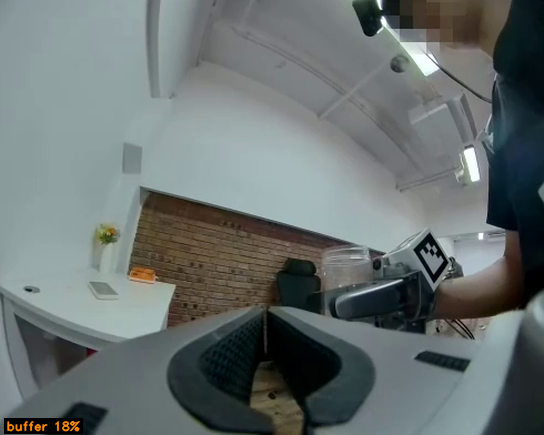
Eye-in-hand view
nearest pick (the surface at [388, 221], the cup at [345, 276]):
the cup at [345, 276]
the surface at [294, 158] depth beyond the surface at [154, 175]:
0.63 meters
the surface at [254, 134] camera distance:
1.58 meters
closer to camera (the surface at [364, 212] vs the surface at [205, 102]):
the surface at [205, 102]
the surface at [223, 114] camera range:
1.47 meters
